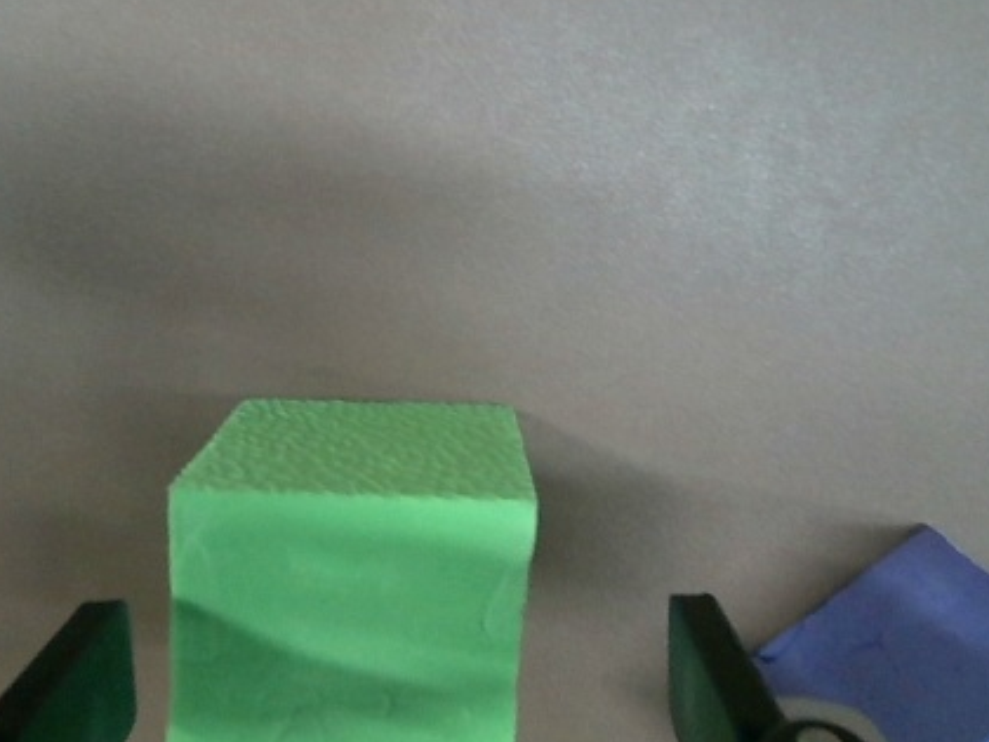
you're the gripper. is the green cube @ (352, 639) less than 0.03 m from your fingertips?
yep
